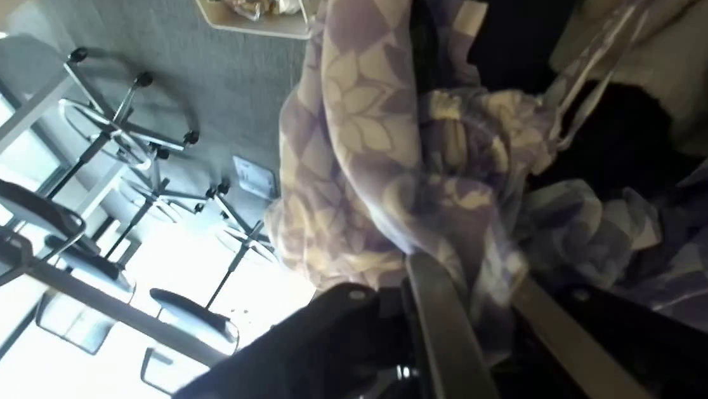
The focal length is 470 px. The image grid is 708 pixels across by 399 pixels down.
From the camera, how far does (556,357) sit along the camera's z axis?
90 millimetres

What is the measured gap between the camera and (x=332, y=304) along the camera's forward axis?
112mm

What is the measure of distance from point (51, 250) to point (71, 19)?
1088 millimetres

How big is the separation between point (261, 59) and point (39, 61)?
1.666 meters

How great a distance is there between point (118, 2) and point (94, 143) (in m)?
0.853

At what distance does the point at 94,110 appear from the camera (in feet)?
8.205

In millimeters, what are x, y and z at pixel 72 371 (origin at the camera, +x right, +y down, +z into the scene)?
(-2088, 1275, 3454)

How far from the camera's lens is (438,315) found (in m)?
0.102

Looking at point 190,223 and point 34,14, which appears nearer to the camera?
point 34,14

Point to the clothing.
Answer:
[366,107]

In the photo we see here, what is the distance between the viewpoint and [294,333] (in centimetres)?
10.0

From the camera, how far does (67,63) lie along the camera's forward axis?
7.706 feet

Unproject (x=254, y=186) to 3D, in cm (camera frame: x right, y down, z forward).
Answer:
(-61.6, -8.0, 286.7)

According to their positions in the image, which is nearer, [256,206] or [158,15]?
[158,15]

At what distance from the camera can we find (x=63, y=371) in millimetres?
3456

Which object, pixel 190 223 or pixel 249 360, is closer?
pixel 249 360

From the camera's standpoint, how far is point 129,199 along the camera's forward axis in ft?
11.554

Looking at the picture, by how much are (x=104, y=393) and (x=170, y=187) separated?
5.136 ft
